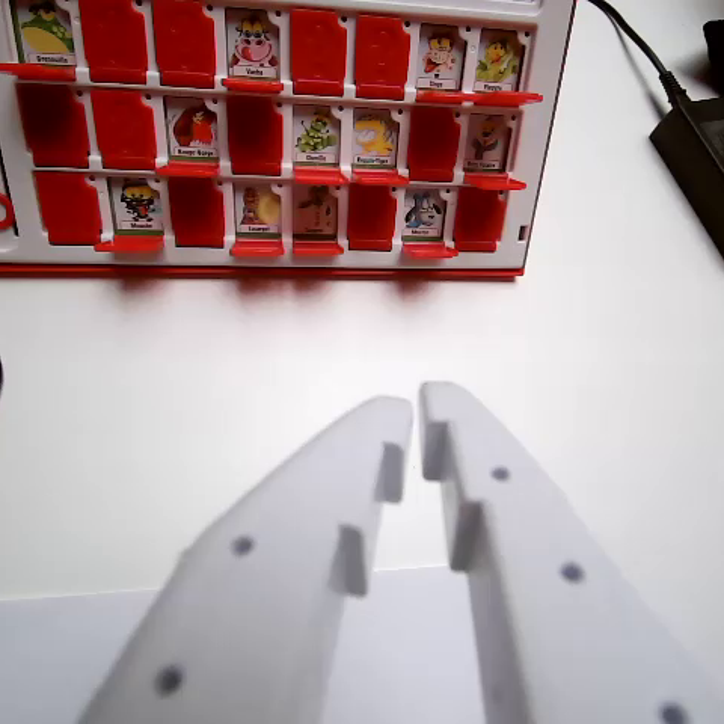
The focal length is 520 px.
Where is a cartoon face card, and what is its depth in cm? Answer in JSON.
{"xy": [254, 36], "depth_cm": 24.9}
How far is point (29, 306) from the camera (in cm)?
27.9
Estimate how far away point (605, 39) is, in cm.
42.9
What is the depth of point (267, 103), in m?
0.261
